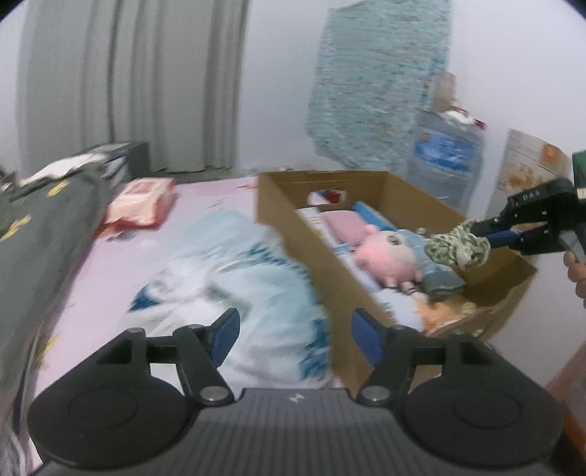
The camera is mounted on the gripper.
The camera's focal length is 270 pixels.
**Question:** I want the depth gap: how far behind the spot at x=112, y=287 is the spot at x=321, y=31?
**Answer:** About 130.7 centimeters

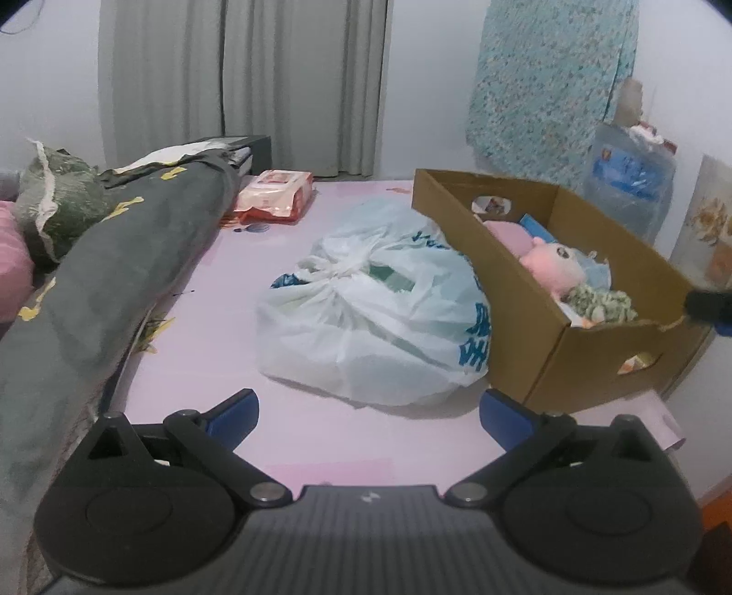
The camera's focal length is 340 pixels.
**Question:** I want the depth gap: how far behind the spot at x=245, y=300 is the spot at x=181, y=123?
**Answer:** About 156.3 centimeters

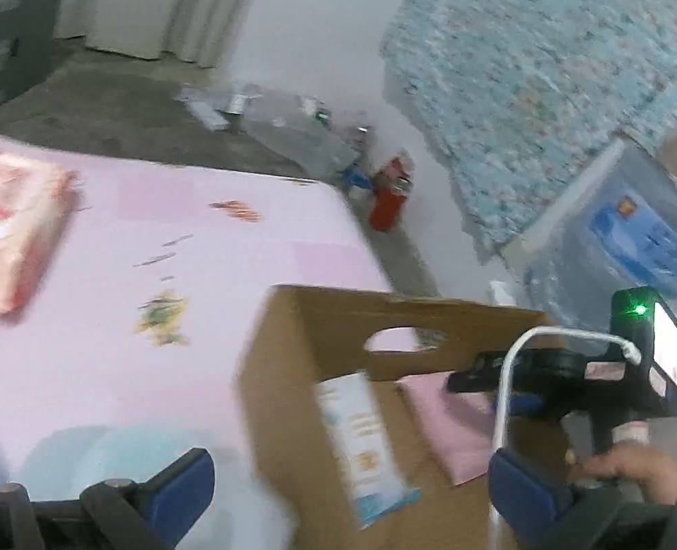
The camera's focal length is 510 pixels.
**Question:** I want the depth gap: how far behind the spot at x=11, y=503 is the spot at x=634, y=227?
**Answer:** About 64.4 centimeters

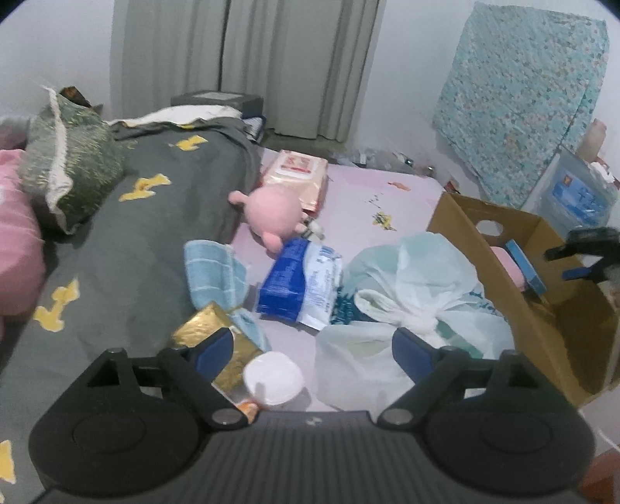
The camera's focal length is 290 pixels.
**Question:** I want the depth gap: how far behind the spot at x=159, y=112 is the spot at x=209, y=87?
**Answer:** About 129.3 centimeters

